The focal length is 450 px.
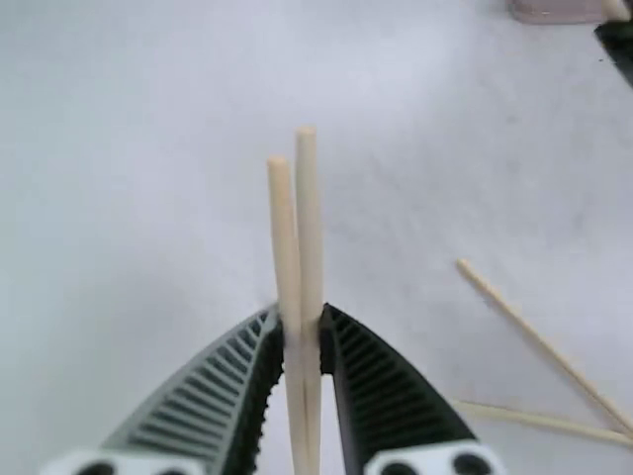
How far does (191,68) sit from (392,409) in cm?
26.8

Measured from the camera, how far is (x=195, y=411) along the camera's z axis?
0.092 meters

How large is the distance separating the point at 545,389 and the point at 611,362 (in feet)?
0.125

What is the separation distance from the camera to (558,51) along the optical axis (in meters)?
0.250

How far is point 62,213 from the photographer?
0.320m

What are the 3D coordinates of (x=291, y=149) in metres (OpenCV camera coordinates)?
(-0.010, -0.052, 0.282)

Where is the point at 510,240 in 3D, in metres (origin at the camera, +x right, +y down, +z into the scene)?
(0.116, 0.005, 0.256)

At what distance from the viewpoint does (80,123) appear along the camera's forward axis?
0.318 m

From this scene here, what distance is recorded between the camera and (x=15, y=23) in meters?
0.333

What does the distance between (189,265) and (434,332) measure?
6.35 inches

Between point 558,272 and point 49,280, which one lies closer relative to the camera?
point 558,272

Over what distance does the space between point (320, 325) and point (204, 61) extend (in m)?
0.228

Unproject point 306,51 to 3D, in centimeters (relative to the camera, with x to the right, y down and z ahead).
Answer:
(-0.1, -11.2, 28.0)

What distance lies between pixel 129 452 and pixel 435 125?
235 mm

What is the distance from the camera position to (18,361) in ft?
1.079

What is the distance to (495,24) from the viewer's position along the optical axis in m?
0.256

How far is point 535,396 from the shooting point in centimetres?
25.3

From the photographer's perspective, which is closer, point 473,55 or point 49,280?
point 473,55

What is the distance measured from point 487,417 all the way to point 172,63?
29.5 centimetres

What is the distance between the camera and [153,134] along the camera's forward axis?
11.98 inches
